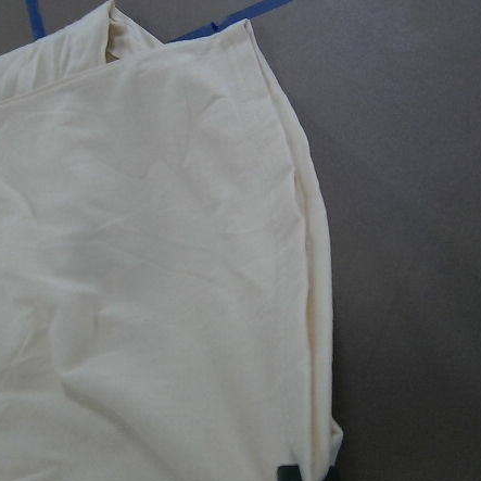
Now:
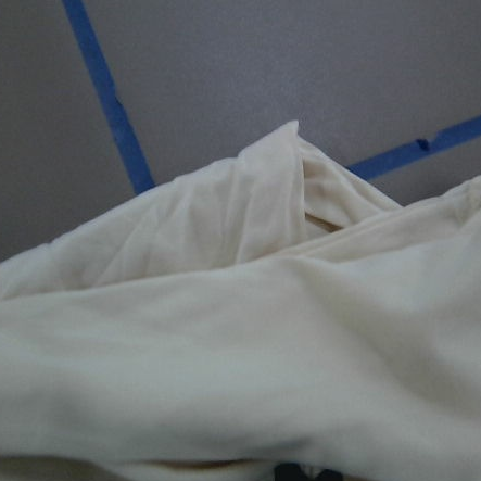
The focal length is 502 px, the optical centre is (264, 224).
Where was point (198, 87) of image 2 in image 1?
out of view
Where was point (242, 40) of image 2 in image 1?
out of view
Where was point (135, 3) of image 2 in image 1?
out of view
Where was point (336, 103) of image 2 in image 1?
out of view
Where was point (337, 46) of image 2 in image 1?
out of view
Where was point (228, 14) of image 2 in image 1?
out of view
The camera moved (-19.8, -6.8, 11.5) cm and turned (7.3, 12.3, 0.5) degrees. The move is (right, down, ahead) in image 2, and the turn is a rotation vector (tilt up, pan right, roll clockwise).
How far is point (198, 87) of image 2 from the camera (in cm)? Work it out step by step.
Same point in image 1: out of view, so can't triangulate
Estimated depth ≈ 25.3 cm
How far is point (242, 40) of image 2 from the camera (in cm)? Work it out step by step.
Same point in image 1: out of view, so can't triangulate
Estimated depth ≈ 26.5 cm
